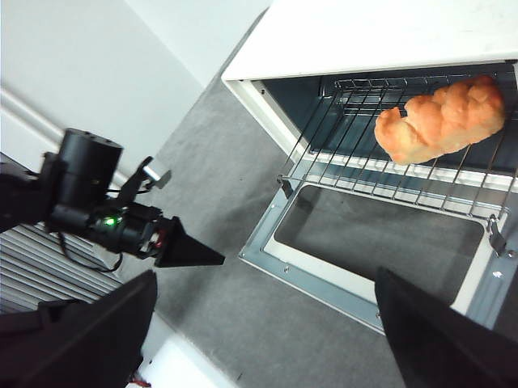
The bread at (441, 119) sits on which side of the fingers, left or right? right
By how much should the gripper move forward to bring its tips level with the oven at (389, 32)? ~198 millimeters
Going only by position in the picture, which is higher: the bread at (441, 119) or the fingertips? the bread at (441, 119)
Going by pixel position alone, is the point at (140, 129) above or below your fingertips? above
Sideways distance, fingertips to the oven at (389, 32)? right: 93 millimeters
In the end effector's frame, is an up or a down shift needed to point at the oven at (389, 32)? up
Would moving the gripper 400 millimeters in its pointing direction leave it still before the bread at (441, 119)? no
